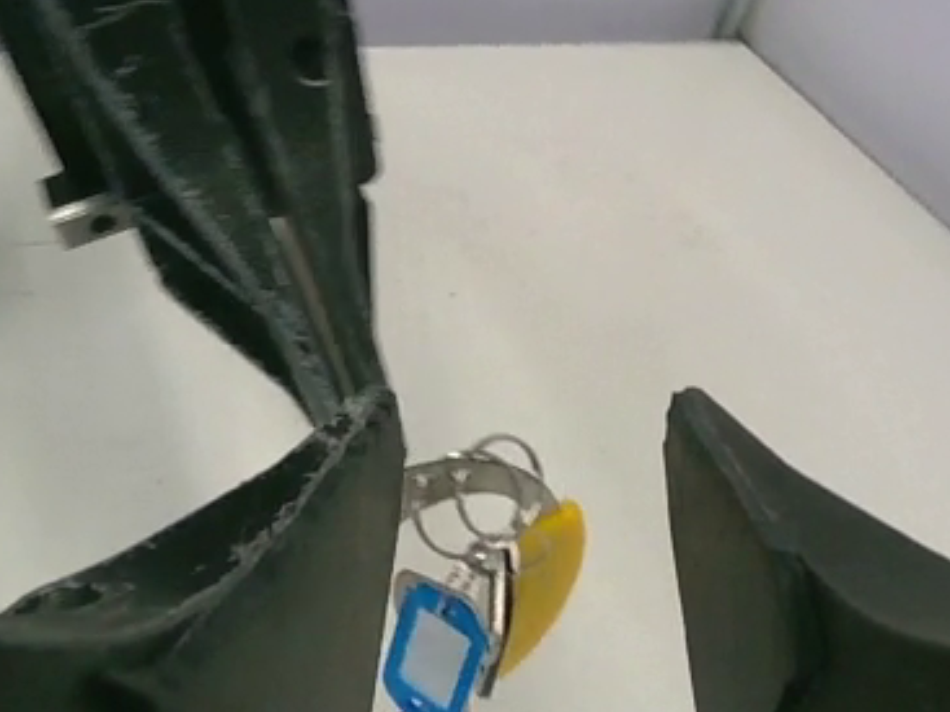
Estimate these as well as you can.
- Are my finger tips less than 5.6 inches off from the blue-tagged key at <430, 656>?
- Yes.
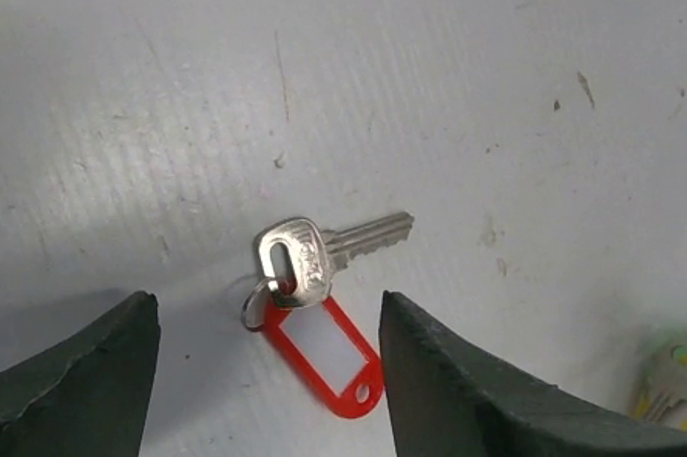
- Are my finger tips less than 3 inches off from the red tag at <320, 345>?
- Yes.
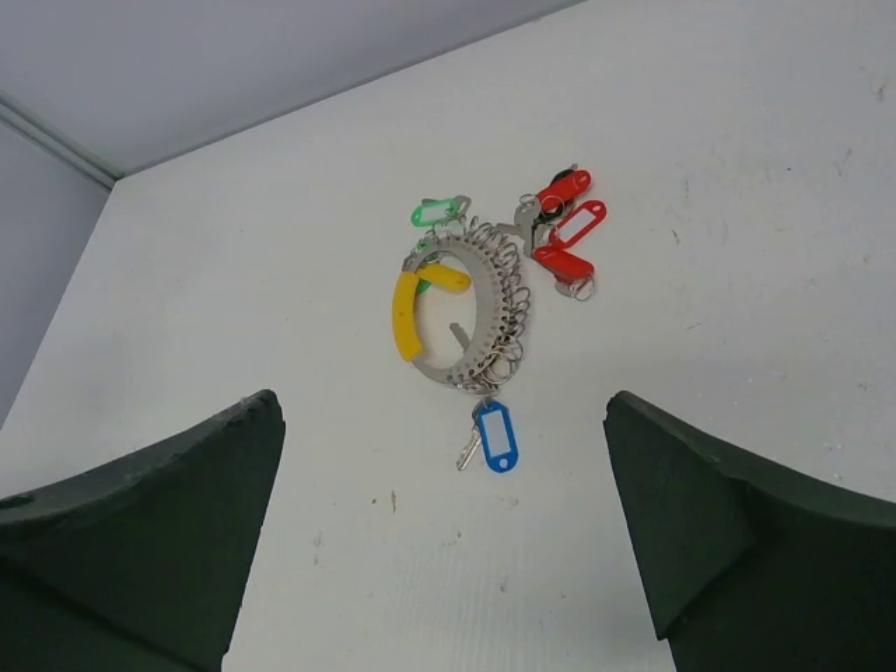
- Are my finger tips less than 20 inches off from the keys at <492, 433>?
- Yes.
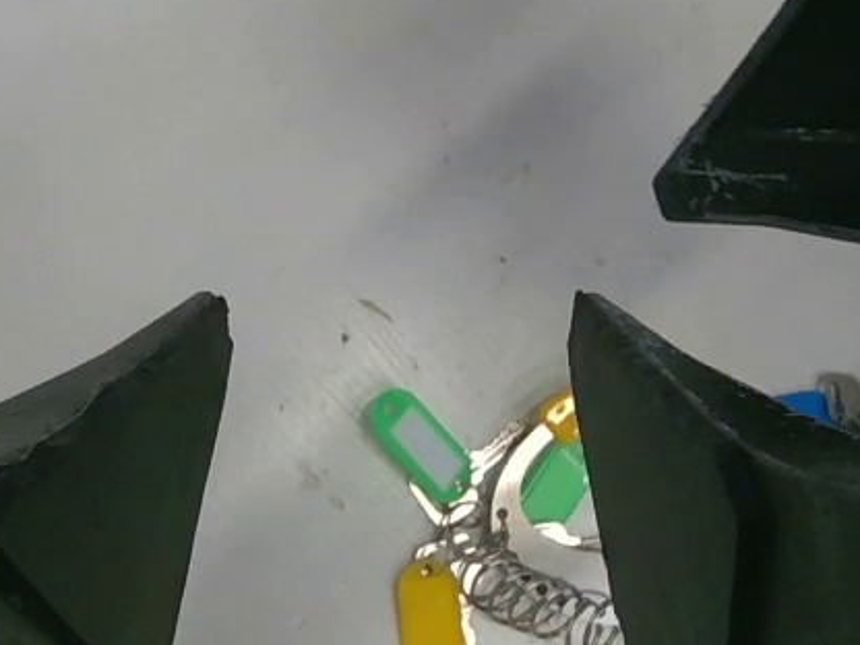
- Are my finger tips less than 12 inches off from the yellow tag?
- Yes.
